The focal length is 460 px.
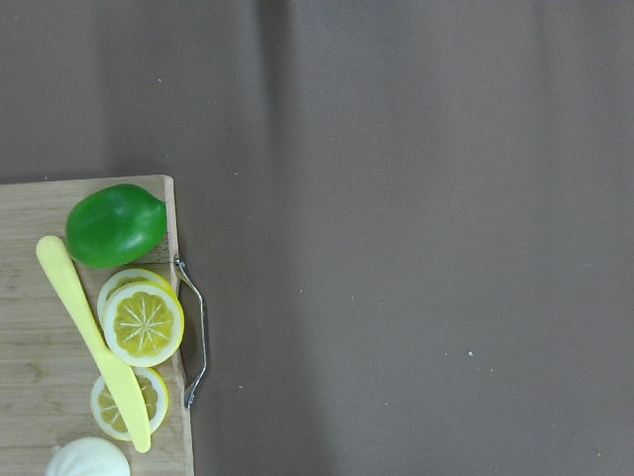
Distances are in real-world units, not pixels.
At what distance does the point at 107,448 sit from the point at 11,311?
12.6cm

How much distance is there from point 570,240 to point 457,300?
9.3 cm

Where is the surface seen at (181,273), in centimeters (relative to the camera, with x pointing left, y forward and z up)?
(10.3, 34.5, -2.8)

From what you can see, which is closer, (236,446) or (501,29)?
(501,29)

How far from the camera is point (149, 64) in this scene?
0.35 metres

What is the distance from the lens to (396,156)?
0.34 meters

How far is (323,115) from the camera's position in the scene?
342mm

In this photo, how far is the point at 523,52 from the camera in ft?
1.09

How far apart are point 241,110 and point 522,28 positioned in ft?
0.70

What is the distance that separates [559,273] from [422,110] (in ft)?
0.52

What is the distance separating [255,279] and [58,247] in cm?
14.4

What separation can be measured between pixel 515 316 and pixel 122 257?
0.28 metres

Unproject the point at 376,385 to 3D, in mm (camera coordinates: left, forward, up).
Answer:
(-45, 349, -113)

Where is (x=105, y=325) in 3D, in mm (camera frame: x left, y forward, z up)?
(151, 325, -63)

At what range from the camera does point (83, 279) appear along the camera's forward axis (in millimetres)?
339

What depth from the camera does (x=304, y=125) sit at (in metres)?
0.34

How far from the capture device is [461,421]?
346 mm

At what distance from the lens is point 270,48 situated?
0.34 m

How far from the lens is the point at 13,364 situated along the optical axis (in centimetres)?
34.7
